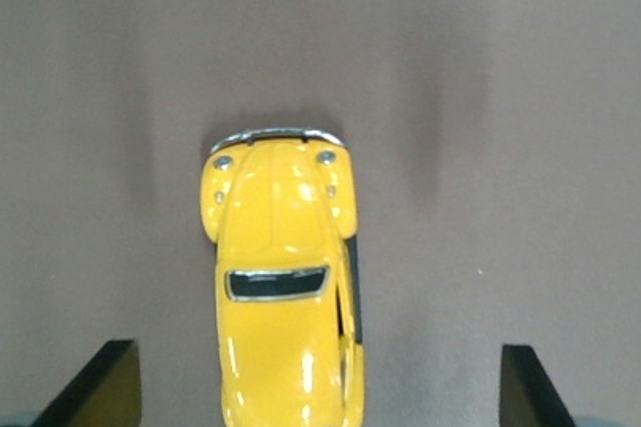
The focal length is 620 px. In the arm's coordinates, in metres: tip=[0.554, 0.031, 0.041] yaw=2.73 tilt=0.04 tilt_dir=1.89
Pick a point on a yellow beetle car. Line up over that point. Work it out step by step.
Yellow beetle car: pixel (275, 185)
Going straight down, the gripper lands at: (326, 352)
Error right in the image ≈ -0.013 m
Error up in the image ≈ 0.045 m
Image right, in the arm's axes = (cos(yaw), sin(yaw)) = (cos(2.73), sin(2.73)) = (-0.916, 0.400)
Image up, in the arm's axes = (-sin(yaw), cos(yaw)) = (-0.400, -0.916)
Move = error right × image right + error up × image up = -0.013 × (-0.916, 0.400) + 0.045 × (-0.400, -0.916) = (-0.006, -0.046) m
New position = tip + move = (0.554, 0.031) + (-0.006, -0.046) = (0.548, -0.015) m
Length of the move = √((-0.006)² + (-0.046)²) = 0.046 m
Lined up to begin with (within 0.02 m)? 0.046 ≥ 0.02, so no
